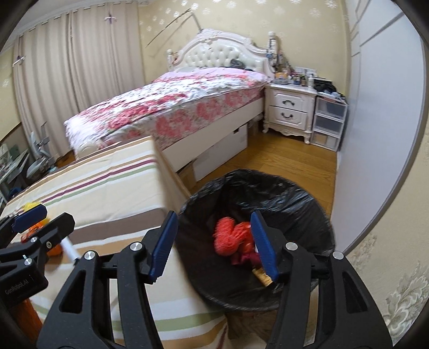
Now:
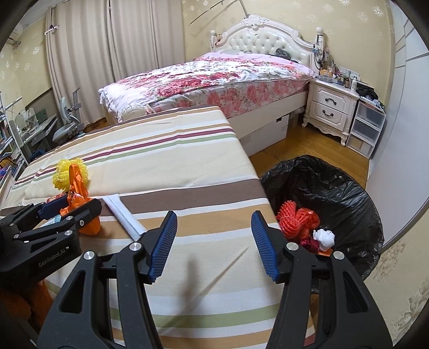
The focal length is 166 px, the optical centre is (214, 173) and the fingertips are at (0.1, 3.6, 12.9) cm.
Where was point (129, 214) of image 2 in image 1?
[70, 245]
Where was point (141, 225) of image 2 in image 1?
[78, 253]
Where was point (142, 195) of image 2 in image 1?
[80, 229]
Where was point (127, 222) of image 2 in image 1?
[68, 252]
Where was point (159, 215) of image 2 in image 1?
[89, 245]
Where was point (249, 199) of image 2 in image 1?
[151, 227]
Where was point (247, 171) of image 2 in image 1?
[154, 202]
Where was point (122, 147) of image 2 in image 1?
[72, 187]
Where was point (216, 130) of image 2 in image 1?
[140, 162]
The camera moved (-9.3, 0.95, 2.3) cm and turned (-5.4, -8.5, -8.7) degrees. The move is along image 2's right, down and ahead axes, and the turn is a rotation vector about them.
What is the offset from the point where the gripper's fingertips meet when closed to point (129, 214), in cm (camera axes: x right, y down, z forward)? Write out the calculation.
In image 1: (70, 245)
Lens distortion: too large to triangulate
Depth ≈ 15.3 cm
Right of the camera ≈ -8.9 cm
Down from the camera ≈ 4.2 cm
From the fingertips = (right, down, depth) - fingertips = (-8.9, 4.2, 15.3) - (0.1, 3.6, 12.9) = (-9.0, 0.6, 2.4) cm
Would closing now pinch that exact spot? no
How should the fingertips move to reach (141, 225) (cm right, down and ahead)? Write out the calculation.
In image 1: (78, 253)
Lens distortion: too large to triangulate
Depth ≈ 14.7 cm
Right of the camera ≈ -7.2 cm
Down from the camera ≈ 5.2 cm
From the fingertips = (right, down, depth) - fingertips = (-7.2, 5.2, 14.7) - (0.1, 3.6, 12.9) = (-7.3, 1.6, 1.8) cm
Would closing now pinch that exact spot? no
